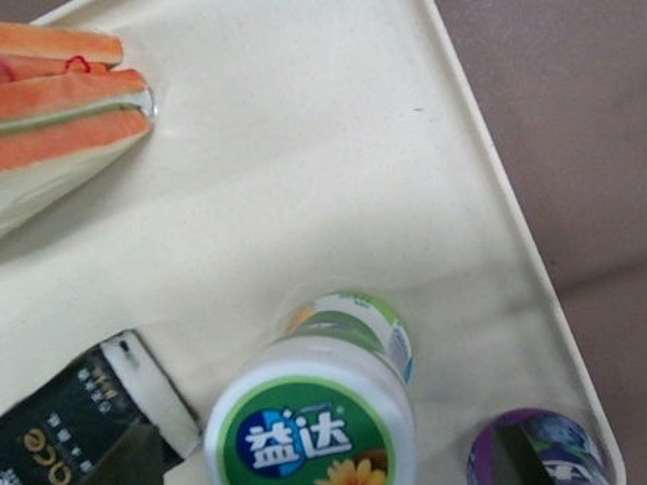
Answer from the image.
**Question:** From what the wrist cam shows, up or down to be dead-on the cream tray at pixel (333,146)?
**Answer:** Up

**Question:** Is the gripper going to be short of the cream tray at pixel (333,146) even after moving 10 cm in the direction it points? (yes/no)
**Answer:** No

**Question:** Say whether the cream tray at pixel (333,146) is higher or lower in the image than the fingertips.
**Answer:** Higher

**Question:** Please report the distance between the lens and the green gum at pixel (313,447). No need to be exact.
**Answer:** 14 cm

